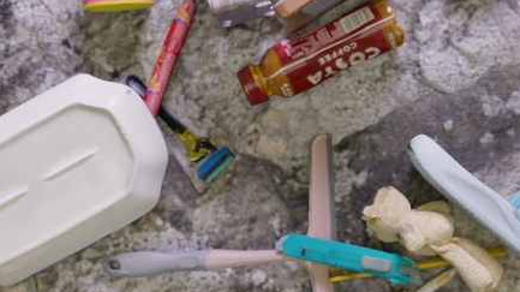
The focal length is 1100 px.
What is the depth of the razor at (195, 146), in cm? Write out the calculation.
Opposite edges: (127, 76), (221, 172)
Real span across the view ≈ 14.1 cm
Span in the image = √((221 − 127)² + (172 − 76)²) = 134 px
Distance from the camera = focal length × real span / span in the image = 1100 × 14.1 / 134 = 115.7 cm
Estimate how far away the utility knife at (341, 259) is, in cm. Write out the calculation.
Opposite edges: (280, 239), (420, 276)
Real span across the view ≈ 14.8 cm
Span in the image = √((420 − 280)² + (276 − 239)²) = 145 px
Distance from the camera = focal length × real span / span in the image = 1100 × 14.8 / 145 = 112.3 cm
